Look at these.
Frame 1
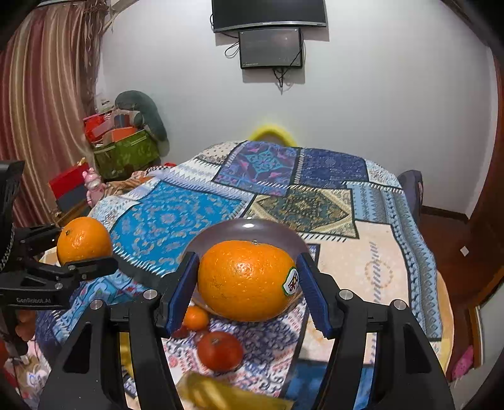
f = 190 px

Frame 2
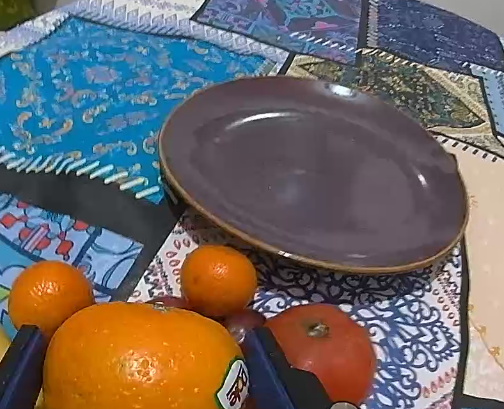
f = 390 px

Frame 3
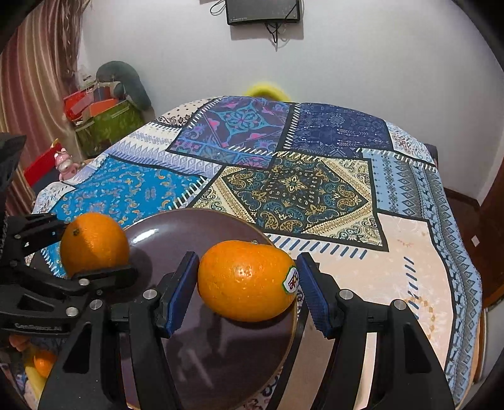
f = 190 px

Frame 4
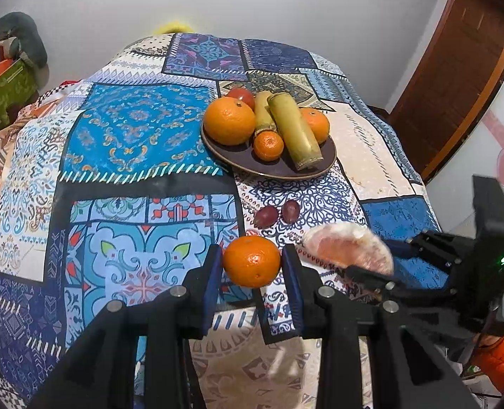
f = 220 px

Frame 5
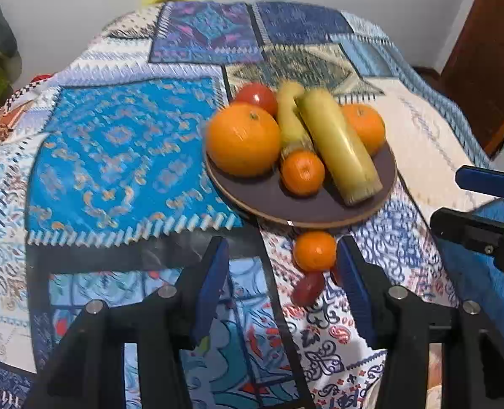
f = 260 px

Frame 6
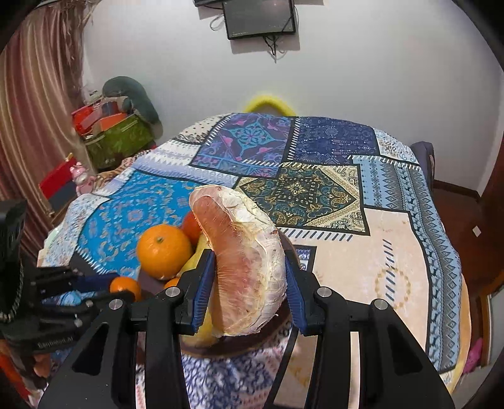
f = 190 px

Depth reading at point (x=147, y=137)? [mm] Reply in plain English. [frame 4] That's 256 mm.
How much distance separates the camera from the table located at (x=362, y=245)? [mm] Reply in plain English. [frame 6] Around 217 mm.
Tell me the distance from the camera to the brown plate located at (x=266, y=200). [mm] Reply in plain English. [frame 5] The depth is 217 mm.
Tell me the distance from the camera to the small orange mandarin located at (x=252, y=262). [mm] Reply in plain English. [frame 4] That's 110 mm.
